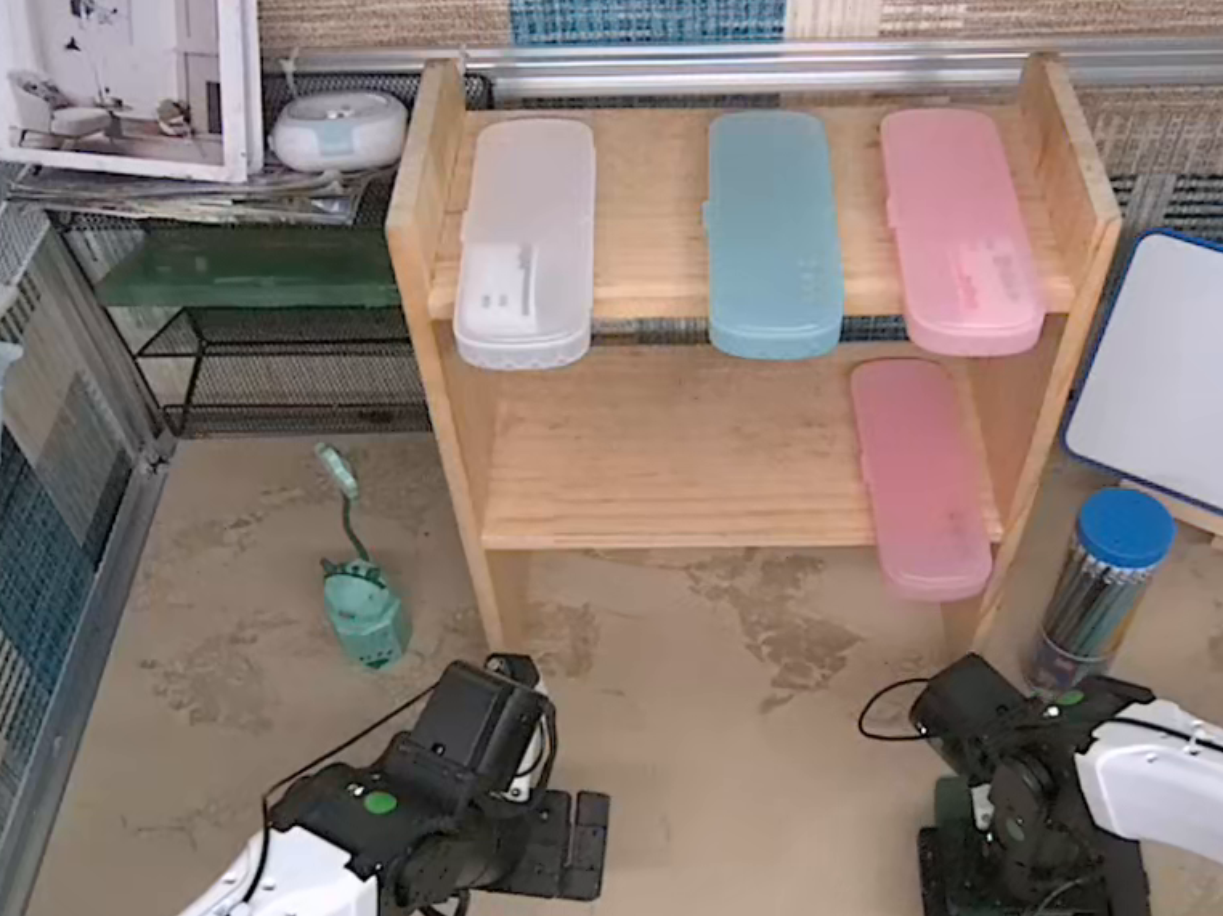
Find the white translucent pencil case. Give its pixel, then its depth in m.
(528, 241), 0.702 m
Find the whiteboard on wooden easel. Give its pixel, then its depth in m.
(1191, 361), 0.952 m
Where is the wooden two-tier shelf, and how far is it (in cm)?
(708, 331), 66.5 cm
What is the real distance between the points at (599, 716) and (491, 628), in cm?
14.5
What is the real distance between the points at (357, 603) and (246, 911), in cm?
48.8
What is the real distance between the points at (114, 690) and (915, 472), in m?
0.697
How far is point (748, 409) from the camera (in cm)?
93.4
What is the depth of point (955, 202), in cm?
72.4
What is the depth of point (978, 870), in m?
0.810
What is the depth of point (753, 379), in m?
0.962
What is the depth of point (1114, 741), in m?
0.635
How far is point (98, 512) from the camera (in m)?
1.189
